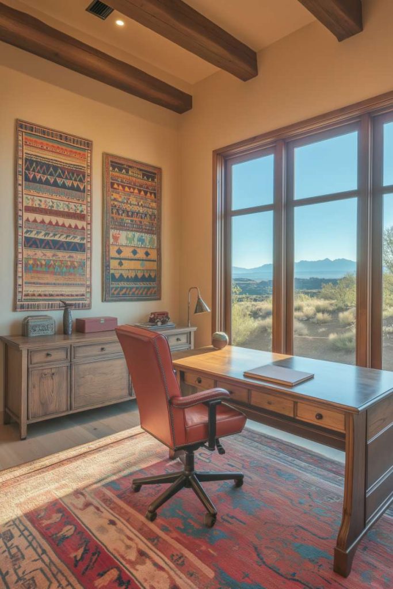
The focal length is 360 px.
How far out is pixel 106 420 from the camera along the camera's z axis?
11.2 feet

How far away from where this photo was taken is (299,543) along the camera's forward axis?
6.04 ft

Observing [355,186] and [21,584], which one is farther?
[355,186]

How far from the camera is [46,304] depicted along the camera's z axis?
3.58 metres

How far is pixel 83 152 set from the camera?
150 inches

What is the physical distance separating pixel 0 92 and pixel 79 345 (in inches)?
93.5

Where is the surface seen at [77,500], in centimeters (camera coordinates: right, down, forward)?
(-71, 123, 217)

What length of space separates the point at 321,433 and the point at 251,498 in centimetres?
64

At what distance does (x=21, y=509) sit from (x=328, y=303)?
112 inches

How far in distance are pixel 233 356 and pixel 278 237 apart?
160 centimetres

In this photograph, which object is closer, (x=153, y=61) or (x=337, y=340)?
(x=337, y=340)

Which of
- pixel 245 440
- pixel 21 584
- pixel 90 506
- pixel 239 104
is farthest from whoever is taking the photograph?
pixel 239 104

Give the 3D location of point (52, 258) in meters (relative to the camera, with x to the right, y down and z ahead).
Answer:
(-1.43, -0.36, 3.61)

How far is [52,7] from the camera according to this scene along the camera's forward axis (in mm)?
3215

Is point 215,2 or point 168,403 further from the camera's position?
point 215,2

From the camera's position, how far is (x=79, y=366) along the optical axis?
3.31m

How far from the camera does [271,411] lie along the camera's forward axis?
238 centimetres

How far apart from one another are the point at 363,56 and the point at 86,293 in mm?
3332

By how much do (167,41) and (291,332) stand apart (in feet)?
10.5

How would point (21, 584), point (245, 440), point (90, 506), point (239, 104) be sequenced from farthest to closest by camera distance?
1. point (239, 104)
2. point (245, 440)
3. point (90, 506)
4. point (21, 584)

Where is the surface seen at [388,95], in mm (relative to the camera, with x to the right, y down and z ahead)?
(1510, -1571, 2867)

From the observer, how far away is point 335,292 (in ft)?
11.0

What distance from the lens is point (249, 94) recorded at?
3871 millimetres
